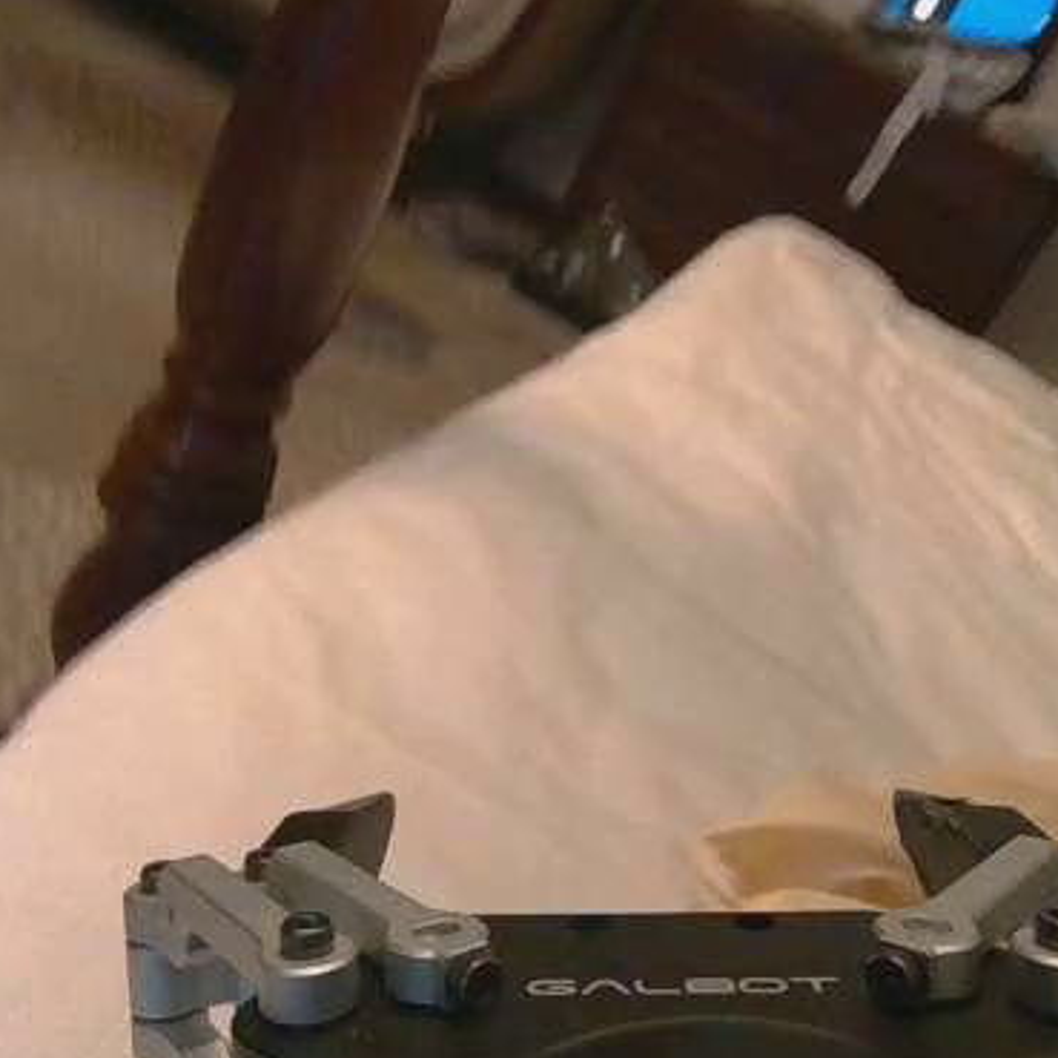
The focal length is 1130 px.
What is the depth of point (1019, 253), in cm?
289.3
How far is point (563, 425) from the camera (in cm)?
62.9
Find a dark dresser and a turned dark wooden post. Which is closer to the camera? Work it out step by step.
Dark dresser: pixel (749, 110), depth ≈ 293.7 cm
Turned dark wooden post: pixel (316, 127), depth ≈ 58.9 cm
Depths: 58.9 < 293.7
Closer to the camera: turned dark wooden post
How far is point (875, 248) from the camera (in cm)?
296.9
